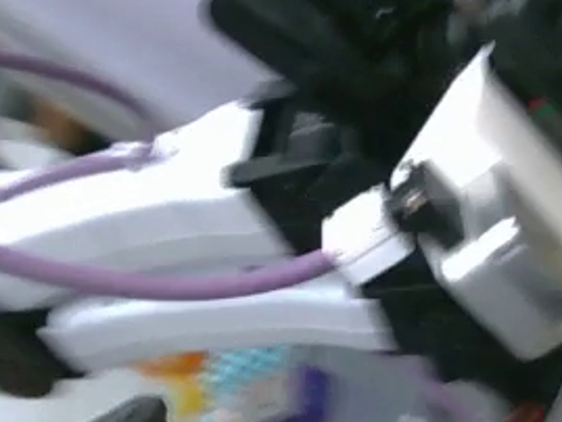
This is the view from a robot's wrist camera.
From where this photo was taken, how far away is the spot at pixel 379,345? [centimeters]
43.6 cm
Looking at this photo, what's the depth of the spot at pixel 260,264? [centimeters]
39.2 cm
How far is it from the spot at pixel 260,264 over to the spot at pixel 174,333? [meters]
0.101 m
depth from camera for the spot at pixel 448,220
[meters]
0.213 m
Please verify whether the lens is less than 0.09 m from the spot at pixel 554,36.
No
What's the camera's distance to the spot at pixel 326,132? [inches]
13.6 in
